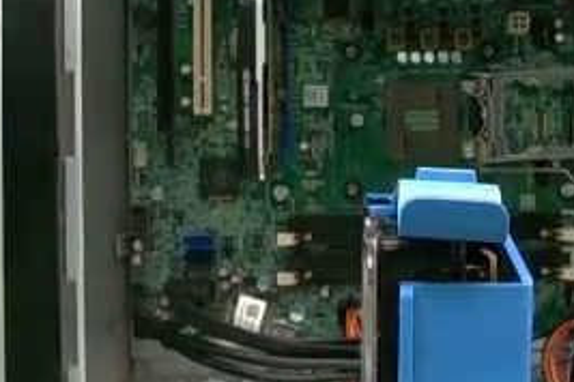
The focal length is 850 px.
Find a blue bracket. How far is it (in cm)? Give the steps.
Pixel: (463, 374)
Opposite edges: (397, 319), (532, 305)
Apparent size = √((532 - 397)² + (319 - 305)²) = 136 px
Real size ≈ 2.1 cm
Depth = focal length × real size / apparent size = 850 × 2.1 / 136 = 13.1 cm
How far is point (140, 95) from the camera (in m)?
0.46
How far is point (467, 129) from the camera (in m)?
0.46
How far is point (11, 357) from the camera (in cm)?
30.1
